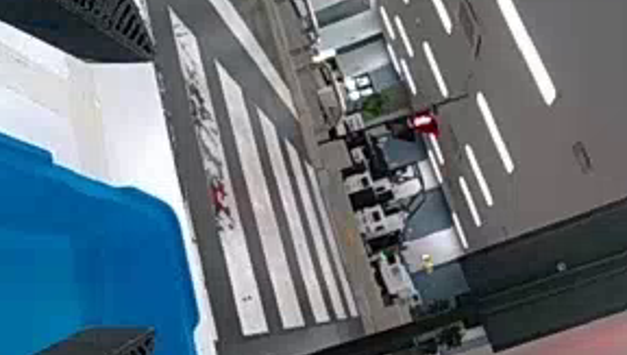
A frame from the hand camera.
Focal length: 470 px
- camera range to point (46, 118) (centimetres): 46
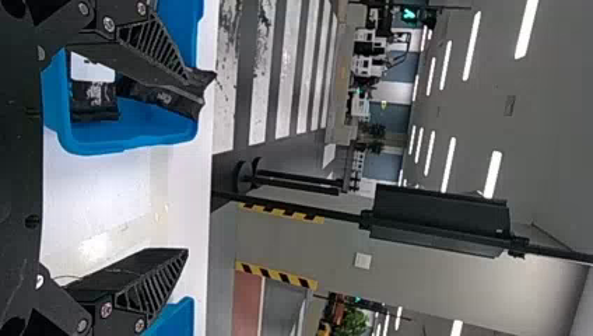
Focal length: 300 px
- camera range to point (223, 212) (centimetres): 250
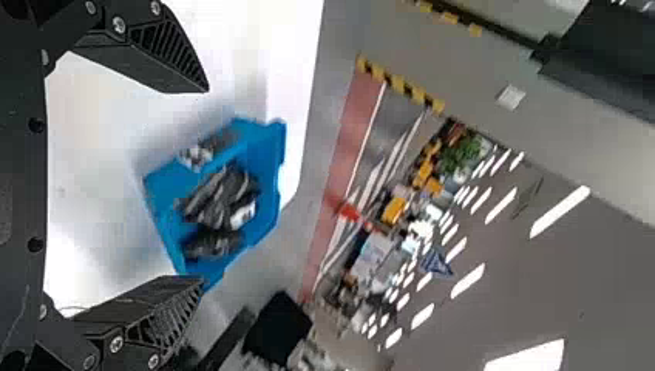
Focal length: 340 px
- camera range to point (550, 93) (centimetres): 205
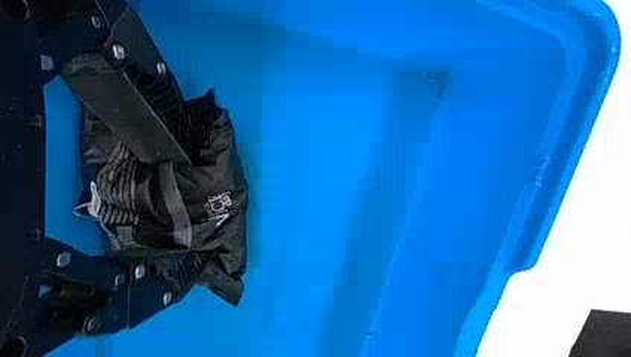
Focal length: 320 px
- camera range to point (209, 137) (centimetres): 17
